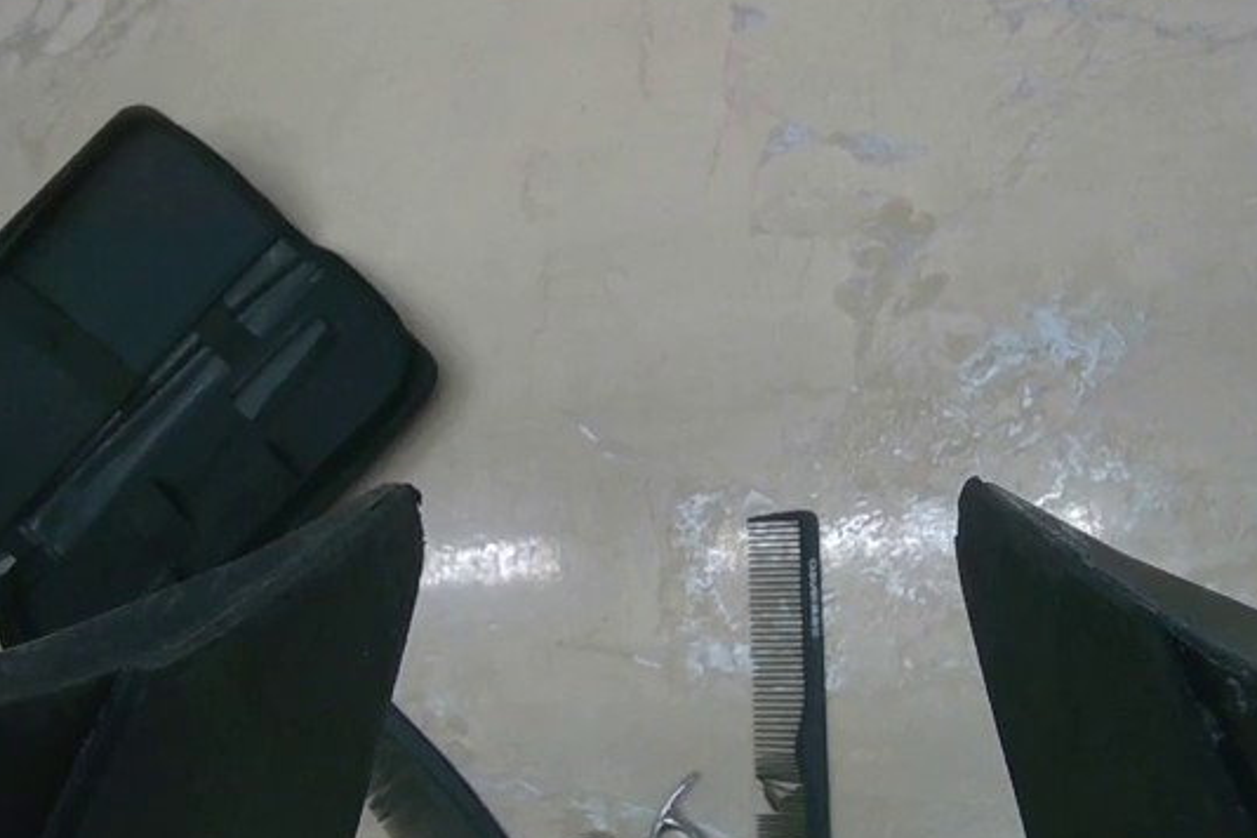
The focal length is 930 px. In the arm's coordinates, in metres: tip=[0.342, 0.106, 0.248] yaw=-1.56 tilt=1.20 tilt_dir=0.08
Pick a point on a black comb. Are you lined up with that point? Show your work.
Black comb: at (782, 542)
Spot straight below the gripper: (792, 620)
Error right in the image ~ -0.004 m
Error up in the image ~ 0.031 m
Image right, in the arm's axes = (cos(yaw), sin(yaw)) = (cos(-1.56), sin(-1.56)) = (0.011, -1.000)
Image up, in the arm's axes = (-sin(yaw), cos(yaw)) = (1.000, 0.011)
Move = error right * image right + error up * image up = -0.004 * (0.011, -1.000) + 0.031 * (1.000, 0.011) = (0.031, 0.004) m
Target = tip + move = (0.342, 0.106) + (0.031, 0.004) = (0.373, 0.110) m
Length of the move = sqrt(0.031**2 + 0.004**2) = 0.031 m
Lined up (within 0.02 m)? 0.031 >= 0.02, so no
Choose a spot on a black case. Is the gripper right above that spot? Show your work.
Black case: at (161, 377)
Spot straight below the gripper: (792, 620)
Error right in the image ~ -0.287 m
Error up in the image ~ 0.109 m
Image right, in the arm's axes = (cos(yaw), sin(yaw)) = (cos(-1.56), sin(-1.56)) = (0.011, -1.000)
Image up, in the arm's axes = (-sin(yaw), cos(yaw)) = (1.000, 0.011)
Move = error right * image right + error up * image up = -0.287 * (0.011, -1.000) + 0.109 * (1.000, 0.011) = (0.106, 0.288) m
Target = tip + move = (0.342, 0.106) + (0.106, 0.288) = (0.448, 0.394) m
Length of the move = sqrt(0.106**2 + 0.288**2) = 0.307 m
Lined up (within 0.02 m)? 0.307 >= 0.02, so no
